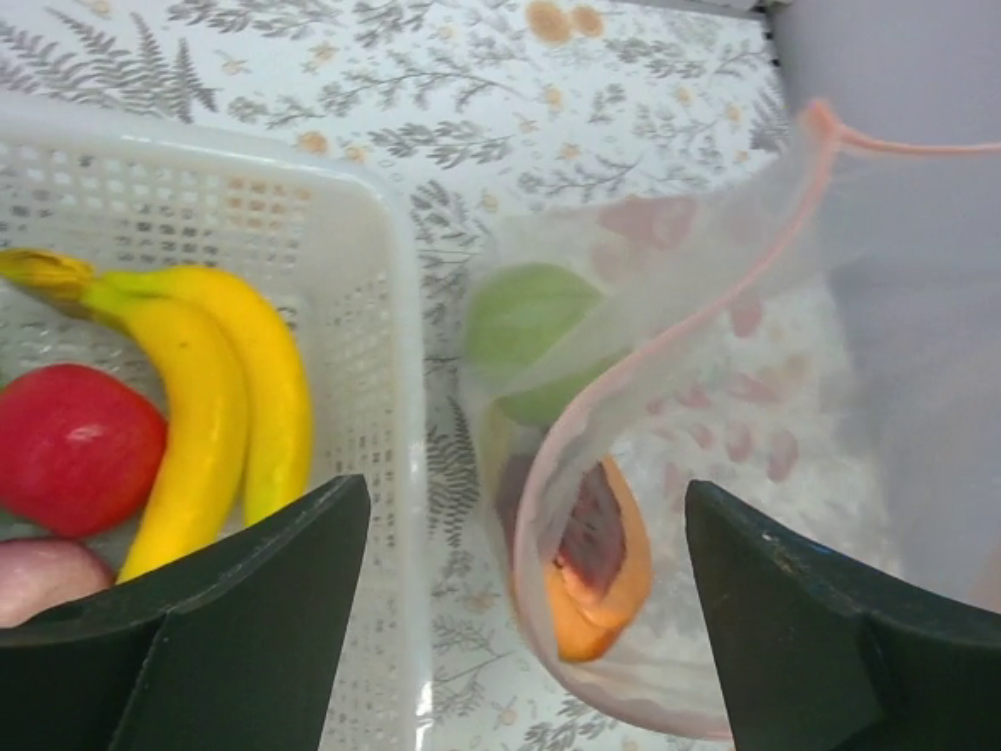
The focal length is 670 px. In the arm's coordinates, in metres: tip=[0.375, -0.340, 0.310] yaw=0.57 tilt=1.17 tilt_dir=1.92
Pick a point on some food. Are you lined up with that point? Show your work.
Food: at (80, 437)
Going straight down, the gripper lands at: (300, 542)
Error right in the image: about -0.108 m
Error up in the image: about 0.039 m
Image right, in the arm's axes = (cos(yaw), sin(yaw)) = (cos(0.57), sin(0.57)) = (0.842, 0.540)
Image up, in the arm's axes = (-sin(yaw), cos(yaw)) = (-0.540, 0.842)
Move = error right * image right + error up * image up = -0.108 * (0.842, 0.540) + 0.039 * (-0.540, 0.842) = (-0.112, -0.025) m
Goal = tip + move = (0.375, -0.340) + (-0.112, -0.025) = (0.263, -0.365) m
Distance to move = sqrt((-0.112)^2 + (-0.025)^2) = 0.115 m
Lined up (within 0.02 m)? 0.115 >= 0.02, so no
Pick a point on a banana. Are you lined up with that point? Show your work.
Banana: at (281, 412)
Going straight down, the gripper lands at: (300, 542)
Error right in the image: about -0.027 m
Error up in the image: about 0.062 m
Image right, in the arm's axes = (cos(yaw), sin(yaw)) = (cos(0.57), sin(0.57)) = (0.842, 0.540)
Image up, in the arm's axes = (-sin(yaw), cos(yaw)) = (-0.540, 0.842)
Move = error right * image right + error up * image up = -0.027 * (0.842, 0.540) + 0.062 * (-0.540, 0.842) = (-0.056, 0.038) m
Goal = tip + move = (0.375, -0.340) + (-0.056, 0.038) = (0.319, -0.302) m
Distance to move = sqrt((-0.056)^2 + 0.038^2) = 0.068 m
Lined up (within 0.02 m)? 0.068 >= 0.02, so no
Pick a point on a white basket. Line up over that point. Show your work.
White basket: at (114, 191)
Going straight down, the gripper lands at: (300, 542)
Error right in the image: about -0.113 m
Error up in the image: about 0.161 m
Image right, in the arm's axes = (cos(yaw), sin(yaw)) = (cos(0.57), sin(0.57)) = (0.842, 0.540)
Image up, in the arm's axes = (-sin(yaw), cos(yaw)) = (-0.540, 0.842)
Move = error right * image right + error up * image up = -0.113 * (0.842, 0.540) + 0.161 * (-0.540, 0.842) = (-0.182, 0.075) m
Goal = tip + move = (0.375, -0.340) + (-0.182, 0.075) = (0.193, -0.265) m
Distance to move = sqrt((-0.182)^2 + 0.075^2) = 0.197 m
Lined up before the move (within 0.02 m)? 0.197 >= 0.02, so no
